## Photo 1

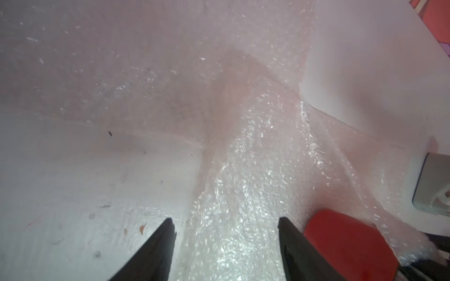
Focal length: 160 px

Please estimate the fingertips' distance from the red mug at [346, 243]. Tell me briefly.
About 150 mm.

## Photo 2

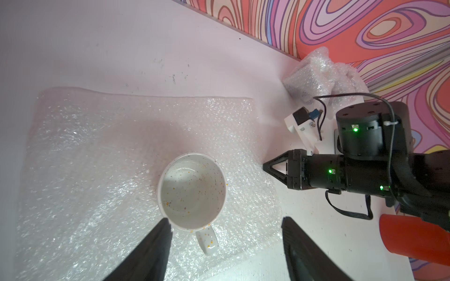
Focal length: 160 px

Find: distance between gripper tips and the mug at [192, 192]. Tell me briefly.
Around 198 mm to the mug at [192, 192].

